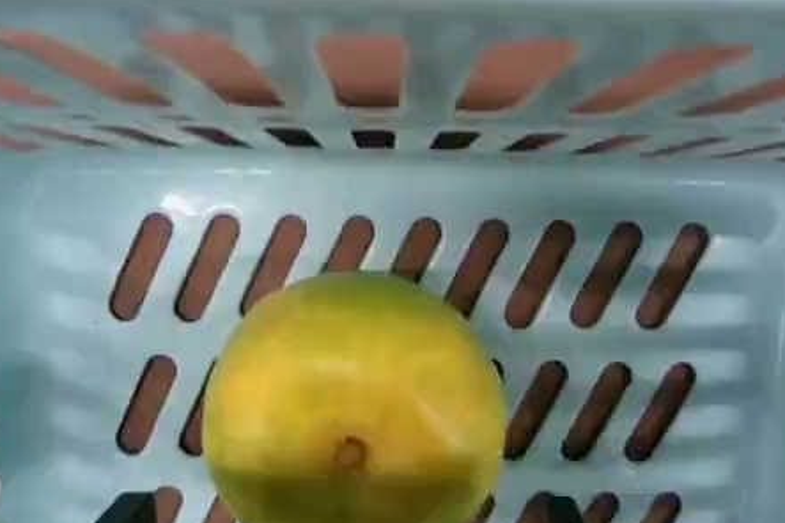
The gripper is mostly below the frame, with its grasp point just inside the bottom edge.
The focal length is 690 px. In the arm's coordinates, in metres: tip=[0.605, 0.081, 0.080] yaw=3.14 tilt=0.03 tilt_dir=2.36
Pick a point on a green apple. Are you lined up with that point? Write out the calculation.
Green apple: pixel (357, 424)
Where the gripper would land: (353, 484)
Gap right in the picture ≈ 0.001 m
Gap up in the picture ≈ 0.015 m
Picture right, in the arm's axes = (cos(yaw), sin(yaw)) = (cos(3.14), sin(3.14)) = (-1.000, 0.002)
Picture up, in the arm's axes = (-sin(yaw), cos(yaw)) = (-0.002, -1.000)
Move = gap right × picture right + gap up × picture up = 0.001 × (-1.000, 0.002) + 0.015 × (-0.002, -1.000) = (-0.001, -0.015) m
New position = tip + move = (0.605, 0.081) + (-0.001, -0.015) = (0.604, 0.066) m
Distance to move = √((-0.001)² + (-0.015)²) = 0.015 m
Lined up (within 0.02 m)? 0.015 < 0.02, so yes
